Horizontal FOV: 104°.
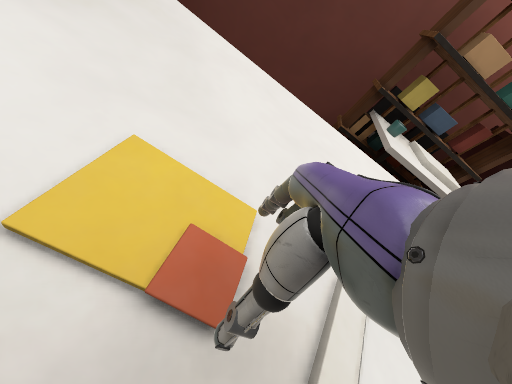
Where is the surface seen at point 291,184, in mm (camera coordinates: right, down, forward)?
(22, -5, 127)

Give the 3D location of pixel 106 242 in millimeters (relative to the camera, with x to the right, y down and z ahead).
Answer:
(-151, 51, 203)

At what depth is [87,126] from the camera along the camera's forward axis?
27.4 cm

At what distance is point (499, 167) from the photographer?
1.891 meters

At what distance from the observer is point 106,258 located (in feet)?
0.642

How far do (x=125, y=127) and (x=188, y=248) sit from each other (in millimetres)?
214

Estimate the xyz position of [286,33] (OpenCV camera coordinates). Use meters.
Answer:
(0.330, -1.717, 2.180)

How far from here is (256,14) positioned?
2142mm

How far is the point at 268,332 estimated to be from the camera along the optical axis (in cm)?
24.9

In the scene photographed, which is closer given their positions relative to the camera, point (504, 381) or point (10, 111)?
point (504, 381)

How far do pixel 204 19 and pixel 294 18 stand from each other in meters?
1.019

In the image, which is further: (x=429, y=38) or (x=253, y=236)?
(x=429, y=38)

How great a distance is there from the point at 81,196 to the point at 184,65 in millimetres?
427

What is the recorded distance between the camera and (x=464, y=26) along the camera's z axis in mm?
1821

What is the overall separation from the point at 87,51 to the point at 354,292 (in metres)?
0.515

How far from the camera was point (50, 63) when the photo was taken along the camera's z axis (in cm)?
29.8

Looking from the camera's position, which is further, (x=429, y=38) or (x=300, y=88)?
(x=300, y=88)

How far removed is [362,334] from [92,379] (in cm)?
32.9

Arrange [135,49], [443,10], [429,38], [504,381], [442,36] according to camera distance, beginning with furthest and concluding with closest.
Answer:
1. [443,10]
2. [429,38]
3. [442,36]
4. [135,49]
5. [504,381]

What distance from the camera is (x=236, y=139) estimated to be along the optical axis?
44.1 centimetres

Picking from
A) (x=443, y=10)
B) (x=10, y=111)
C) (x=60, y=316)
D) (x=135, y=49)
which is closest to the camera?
(x=60, y=316)

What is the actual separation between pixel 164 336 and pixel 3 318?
0.393 ft

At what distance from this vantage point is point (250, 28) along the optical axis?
2232 millimetres
